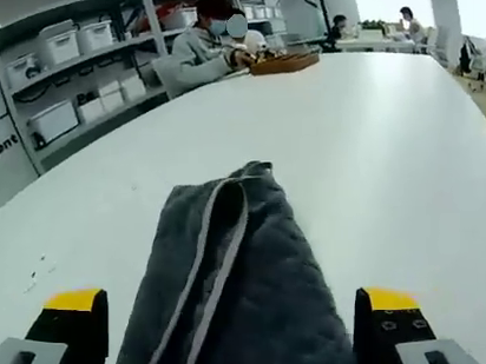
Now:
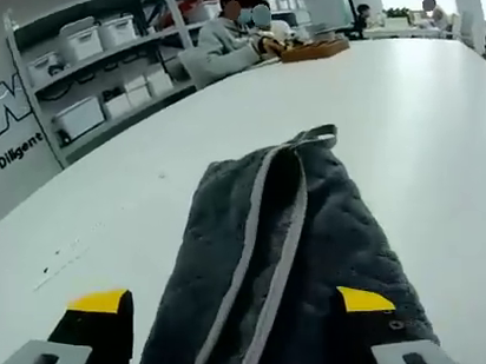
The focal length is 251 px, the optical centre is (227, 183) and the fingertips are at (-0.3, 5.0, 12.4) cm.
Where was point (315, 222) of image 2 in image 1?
[254, 237]
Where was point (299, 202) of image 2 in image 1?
[240, 222]
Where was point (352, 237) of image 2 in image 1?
[282, 249]
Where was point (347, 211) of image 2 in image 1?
[280, 229]
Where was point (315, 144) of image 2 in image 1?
[256, 177]
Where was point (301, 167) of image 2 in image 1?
[244, 195]
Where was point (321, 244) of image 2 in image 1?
[258, 254]
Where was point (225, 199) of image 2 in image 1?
[184, 219]
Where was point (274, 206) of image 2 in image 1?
[221, 225]
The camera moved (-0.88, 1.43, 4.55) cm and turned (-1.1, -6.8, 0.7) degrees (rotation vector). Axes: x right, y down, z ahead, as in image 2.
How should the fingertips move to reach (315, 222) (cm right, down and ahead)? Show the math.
In image 1: (254, 237)
Lens distortion: too large to triangulate
Depth ≈ 14.8 cm
Right of the camera ≈ 5.5 cm
Down from the camera ≈ 2.4 cm
Offset = (right, down, depth) - fingertips = (5.5, 2.4, 14.8) - (-0.3, 5.0, 12.4) = (5.8, -2.6, 2.4) cm
If I closed now, would that point be between the fingertips? no
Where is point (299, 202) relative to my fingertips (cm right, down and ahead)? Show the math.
In image 1: (240, 222)
Lens distortion: too large to triangulate
Depth ≈ 14.4 cm
Right of the camera = (x - centre x) · depth / focal length = (299 - 227) · 14.4 / 251 = 4.1 cm
Down from the camera = (y - centre y) · depth / focal length = (202 - 183) · 14.4 / 251 = 1.1 cm
Offset = (right, down, depth) - fingertips = (4.1, 1.1, 14.4) - (-0.3, 5.0, 12.4) = (4.4, -3.9, 2.0) cm
If I closed now, would that point be between the fingertips? no
